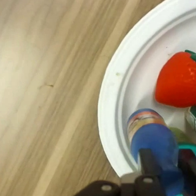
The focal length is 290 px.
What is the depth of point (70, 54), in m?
0.255
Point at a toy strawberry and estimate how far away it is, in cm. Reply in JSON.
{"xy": [182, 81], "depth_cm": 22.5}
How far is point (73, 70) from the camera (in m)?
0.260
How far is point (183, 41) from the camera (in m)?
0.251
